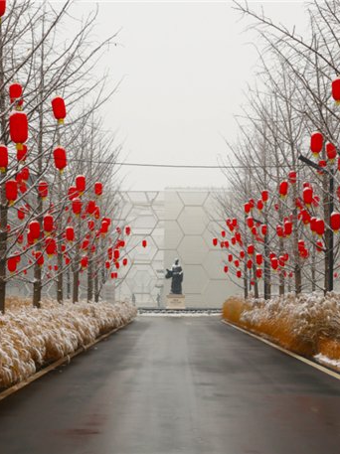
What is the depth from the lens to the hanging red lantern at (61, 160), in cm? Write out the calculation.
Opposite edges: (58, 146), (62, 170)
Physical size parallel to the image plane ≈ 38.0 cm
Size in pixels = √((62 - 58)² + (170 - 146)²) = 24 px
Focal length ≈ 690 px
Distance = focal length · physical size / size in pixels = 690 · 38.0 / 24 = 1092.5 cm
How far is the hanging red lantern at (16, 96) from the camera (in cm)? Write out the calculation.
Opposite edges: (15, 82), (16, 110)
Physical size parallel to the image plane ≈ 37.2 cm
Size in pixels = √((16 - 15)² + (110 - 82)²) = 28 px
Distance = focal length · physical size / size in pixels = 690 · 37.2 / 28 = 916.7 cm
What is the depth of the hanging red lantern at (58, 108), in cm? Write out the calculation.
Opposite edges: (56, 96), (61, 123)
Physical size parallel to the image plane ≈ 34.5 cm
Size in pixels = √((61 - 56)² + (123 - 96)²) = 27 px
Distance = focal length · physical size / size in pixels = 690 · 34.5 / 27 = 881.7 cm
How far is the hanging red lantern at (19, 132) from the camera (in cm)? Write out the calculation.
Opposite edges: (16, 111), (18, 148)
Physical size parallel to the image plane ≈ 37.9 cm
Size in pixels = √((18 - 16)² + (148 - 111)²) = 37 px
Distance = focal length · physical size / size in pixels = 690 · 37.9 / 37 = 706.8 cm
